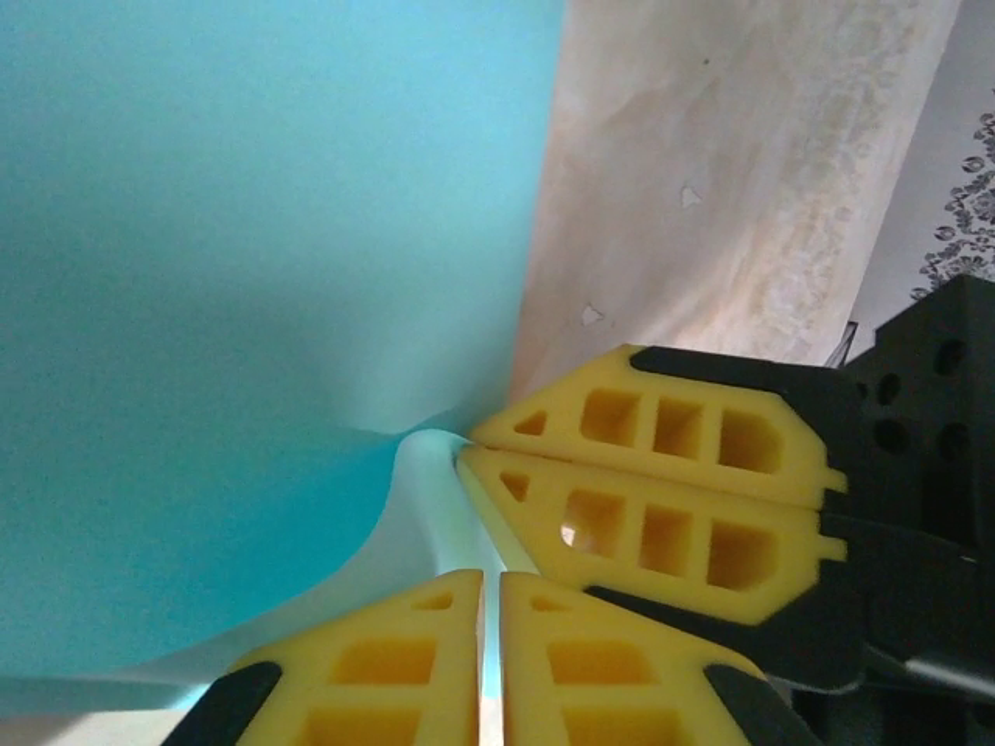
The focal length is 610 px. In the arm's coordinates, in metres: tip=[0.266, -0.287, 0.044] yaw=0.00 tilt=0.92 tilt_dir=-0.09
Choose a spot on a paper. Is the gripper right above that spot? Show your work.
Paper: at (233, 313)
Going straight down, the gripper lands at: (363, 519)
Offset right in the picture ≈ -0.016 m
Offset up in the picture ≈ 0.046 m
Picture right, in the arm's axes = (cos(yaw), sin(yaw)) = (cos(0.00), sin(0.00)) = (1.000, 0.000)
Picture up, in the arm's axes = (-sin(yaw), cos(yaw)) = (0.000, 1.000)
Move = offset right * picture right + offset up * picture up = -0.016 * (1.000, 0.000) + 0.046 * (0.000, 1.000) = (-0.016, 0.046) m
New position = tip + move = (0.266, -0.287) + (-0.016, 0.046) = (0.250, -0.241) m
Length of the move = sqrt((-0.016)^2 + 0.046^2) = 0.049 m
Lined up (within 0.02 m)? 0.049 >= 0.02, so no
